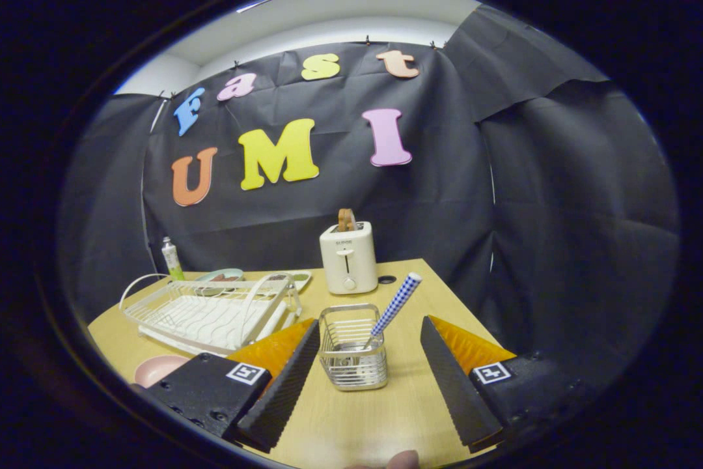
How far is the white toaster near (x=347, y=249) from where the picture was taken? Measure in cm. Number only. 45.9
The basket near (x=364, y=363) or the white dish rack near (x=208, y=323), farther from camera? white dish rack
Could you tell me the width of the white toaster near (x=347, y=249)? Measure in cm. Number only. 12.0
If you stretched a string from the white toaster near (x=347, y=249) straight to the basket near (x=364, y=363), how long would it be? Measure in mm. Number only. 295
